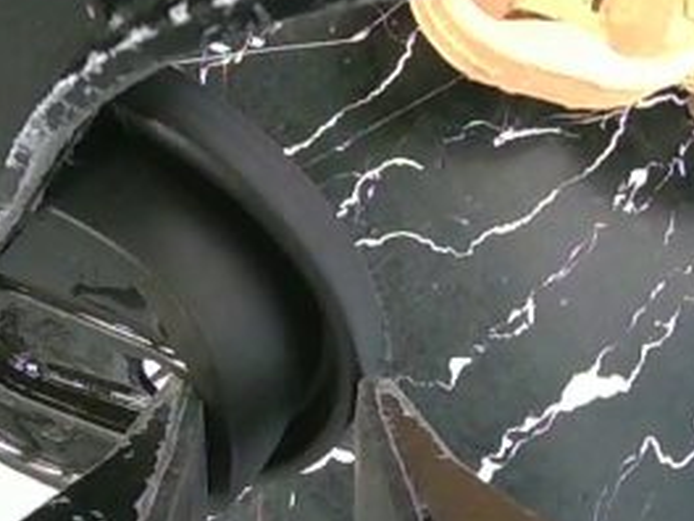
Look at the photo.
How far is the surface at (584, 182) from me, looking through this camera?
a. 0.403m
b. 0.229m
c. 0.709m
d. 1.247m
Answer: a
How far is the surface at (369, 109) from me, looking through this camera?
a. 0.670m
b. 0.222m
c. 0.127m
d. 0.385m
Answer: d
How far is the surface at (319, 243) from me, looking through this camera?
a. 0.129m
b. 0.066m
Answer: a
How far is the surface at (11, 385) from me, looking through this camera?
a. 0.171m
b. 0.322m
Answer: a
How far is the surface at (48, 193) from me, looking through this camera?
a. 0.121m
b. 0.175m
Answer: a
